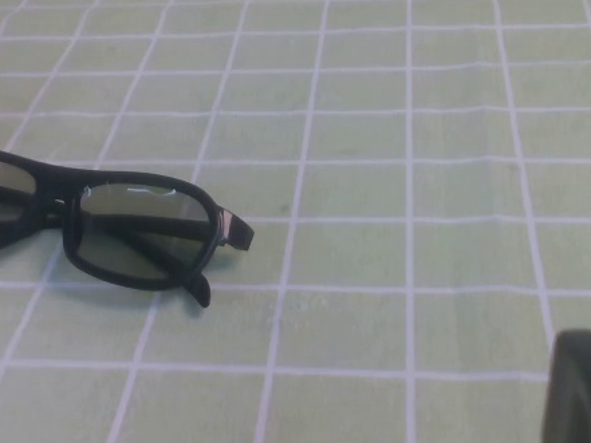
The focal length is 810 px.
Of the spot at x=398, y=106 and the spot at x=137, y=242, the more distant from the viewpoint is the spot at x=398, y=106.
Of the pair the spot at x=453, y=181 and the spot at x=298, y=66, the one farther out is the spot at x=298, y=66.
Of the spot at x=422, y=143 and the spot at x=82, y=271, the camera is farther from the spot at x=422, y=143.
The distance between the lens and the spot at x=261, y=348 is 298 mm.
